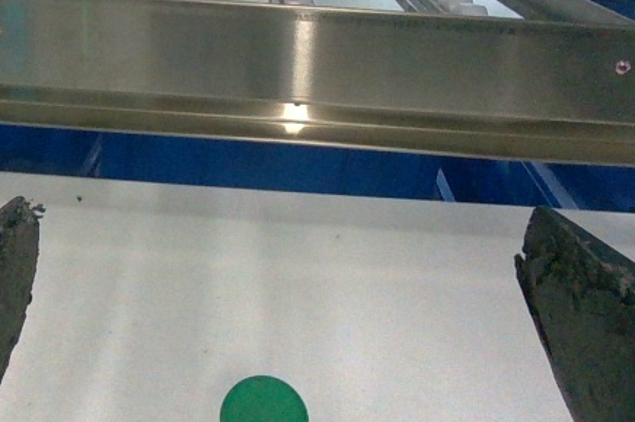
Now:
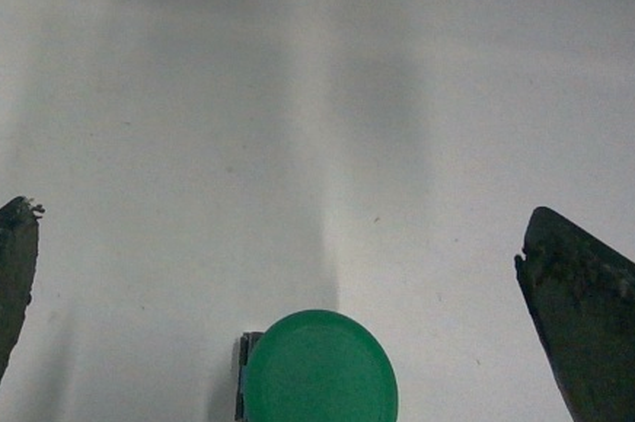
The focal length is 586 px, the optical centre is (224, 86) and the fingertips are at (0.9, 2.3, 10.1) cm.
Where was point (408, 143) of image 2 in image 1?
[322, 329]
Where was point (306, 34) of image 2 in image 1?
[251, 264]
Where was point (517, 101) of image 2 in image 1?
[396, 300]
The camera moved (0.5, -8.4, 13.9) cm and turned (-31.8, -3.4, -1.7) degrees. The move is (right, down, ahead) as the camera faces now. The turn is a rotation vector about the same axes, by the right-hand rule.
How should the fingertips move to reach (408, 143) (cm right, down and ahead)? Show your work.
In image 1: (322, 329)
Lens distortion: small
Without the rotation = (322, 329) rotated by (31.8, 3.4, 1.7) degrees = (349, -6)
Parallax in y = -6 - 143 = -149 px
Pixels from centre = -6 - 86 = -92 px
Depth = (focal length × move down - pixels from centre × move ahead) / parallax = (586 × (-8.4) - (-92) × 13.9) / (-149) = (-4922.4 - (-1278.8)) / (-149) = -3643.6 / (-149) = 24.5 cm
Right of the camera = (x - centre x) × depth / focal length = (408 - 224) × 24.5 / 586 = 7.7 cm
Down from the camera = (y - centre y) × depth / focal length = (143 - 86) × 24.5 / 586 = 2.4 cm
Offset = (right, down, depth) - fingertips = (7.7, 2.4, 24.5) - (0.9, 2.3, 10.1) = (6.8, 0.1, 14.4) cm
Between the fingers? no
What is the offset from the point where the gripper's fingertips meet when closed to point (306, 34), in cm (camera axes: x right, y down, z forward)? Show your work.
In image 1: (251, 264)
Lens distortion: small
Without the rotation = (251, 264) rotated by (31.8, 3.4, 1.7) degrees = (286, -69)
Parallax in y = -69 - 34 = -103 px
Pixels from centre = -69 - 86 = -155 px
Depth = (focal length × move down - pixels from centre × move ahead) / parallax = (586 × (-8.4) - (-155) × 13.9) / (-103) = (-4922.4 - (-2154.5)) / (-103) = -2767.9 / (-103) = 26.9 cm
Right of the camera = (x - centre x) × depth / focal length = (306 - 224) × 26.9 / 586 = 3.8 cm
Down from the camera = (y - centre y) × depth / focal length = (34 - 86) × 26.9 / 586 = -2.4 cm
Offset = (right, down, depth) - fingertips = (3.8, -2.4, 26.9) - (0.9, 2.3, 10.1) = (2.9, -4.7, 16.8) cm
Between the fingers? no
